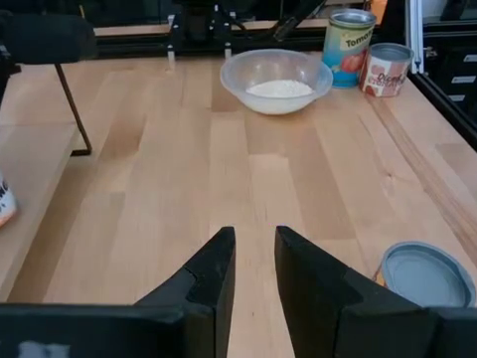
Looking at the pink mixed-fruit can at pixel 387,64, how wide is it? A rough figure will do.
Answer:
6 centimeters
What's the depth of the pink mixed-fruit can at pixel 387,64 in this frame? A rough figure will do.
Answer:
46 centimeters
